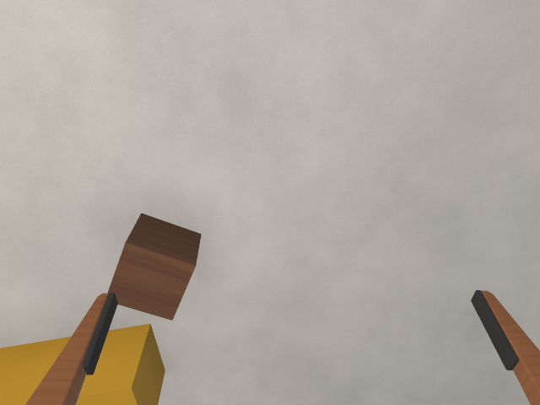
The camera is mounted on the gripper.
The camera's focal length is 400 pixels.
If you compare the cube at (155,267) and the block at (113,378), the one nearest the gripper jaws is the cube.
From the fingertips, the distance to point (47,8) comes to 19.0 cm.
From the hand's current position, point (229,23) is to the left.
